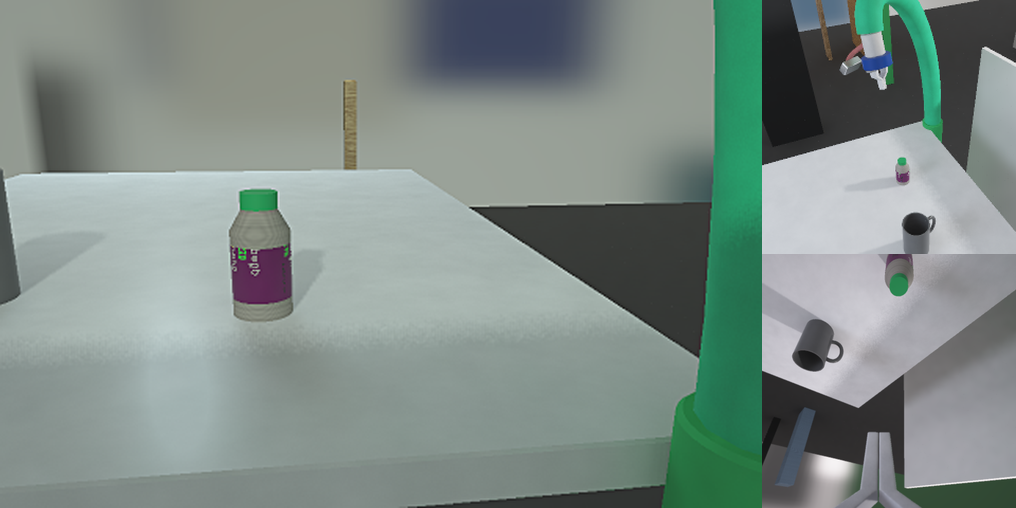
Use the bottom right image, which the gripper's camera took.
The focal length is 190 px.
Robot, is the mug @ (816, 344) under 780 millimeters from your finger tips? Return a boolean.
True

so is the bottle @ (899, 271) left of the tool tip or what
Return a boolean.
False

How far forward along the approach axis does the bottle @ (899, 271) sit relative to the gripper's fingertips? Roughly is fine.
29 centimeters more.

